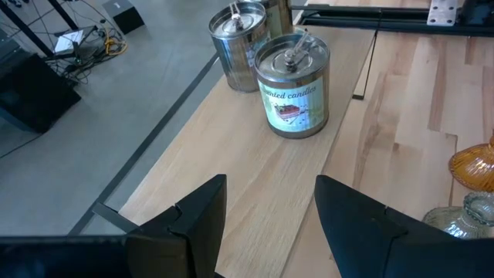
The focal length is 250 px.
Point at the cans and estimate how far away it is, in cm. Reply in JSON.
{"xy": [292, 92], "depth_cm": 24.9}
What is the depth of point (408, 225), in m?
0.063
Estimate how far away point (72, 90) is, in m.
2.261
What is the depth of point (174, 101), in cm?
204.5
